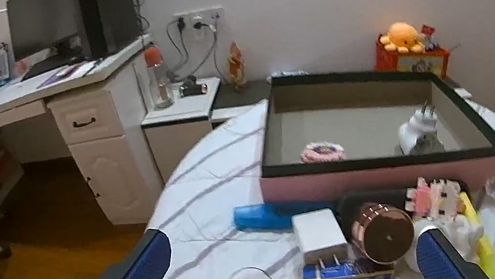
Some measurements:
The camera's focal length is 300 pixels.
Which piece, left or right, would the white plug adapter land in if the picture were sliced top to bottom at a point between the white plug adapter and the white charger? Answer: Right.
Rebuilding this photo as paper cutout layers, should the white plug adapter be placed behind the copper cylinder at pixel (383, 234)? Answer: Yes.
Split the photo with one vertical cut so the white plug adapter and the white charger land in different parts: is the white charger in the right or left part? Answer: Left.
